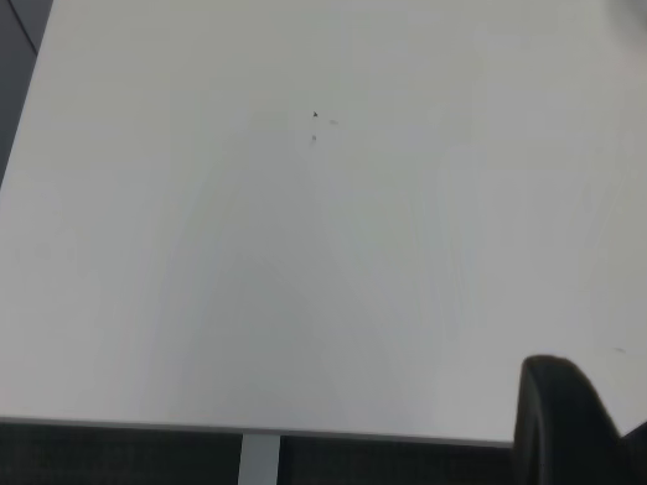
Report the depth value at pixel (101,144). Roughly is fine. 55 centimetres from the camera.
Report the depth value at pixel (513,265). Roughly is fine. 51 centimetres from the camera.
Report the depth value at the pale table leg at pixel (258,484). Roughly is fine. 115 centimetres from the camera.
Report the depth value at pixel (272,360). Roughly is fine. 48 centimetres from the camera.
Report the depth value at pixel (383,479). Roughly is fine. 117 centimetres from the camera.
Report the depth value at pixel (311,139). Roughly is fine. 55 centimetres from the camera.
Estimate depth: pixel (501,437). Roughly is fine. It's 46 centimetres away.
